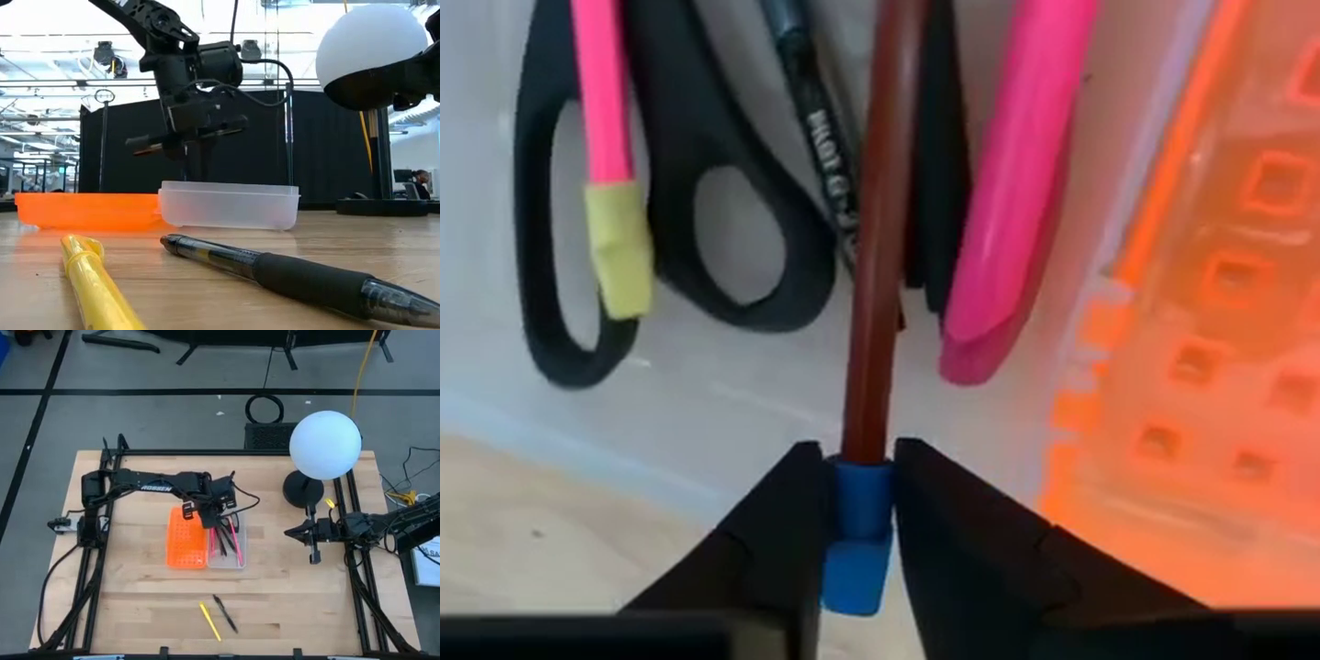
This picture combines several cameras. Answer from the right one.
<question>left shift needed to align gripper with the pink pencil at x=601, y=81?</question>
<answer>yes</answer>
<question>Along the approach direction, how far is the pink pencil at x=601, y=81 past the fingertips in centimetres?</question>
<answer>3.2cm</answer>
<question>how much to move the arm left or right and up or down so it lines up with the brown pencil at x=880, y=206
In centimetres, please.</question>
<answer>right by 0.2cm; up by 4.1cm</answer>
